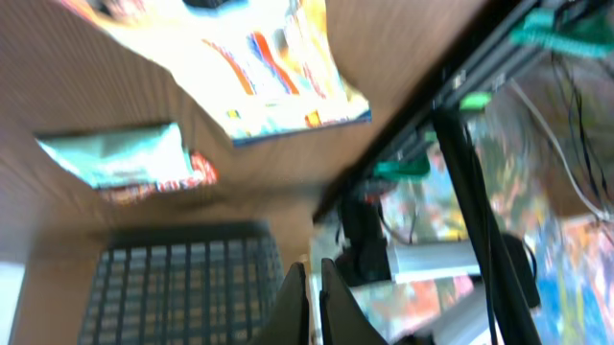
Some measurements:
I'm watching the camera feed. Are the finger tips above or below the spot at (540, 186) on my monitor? In the picture, the finger tips are below the spot at (540, 186).
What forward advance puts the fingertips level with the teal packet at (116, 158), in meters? Roughly 0.196 metres.
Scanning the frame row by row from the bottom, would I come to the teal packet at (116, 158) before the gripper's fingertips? No.
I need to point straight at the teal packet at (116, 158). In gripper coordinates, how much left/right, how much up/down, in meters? Shift 0.178 metres left and 0.039 metres down.
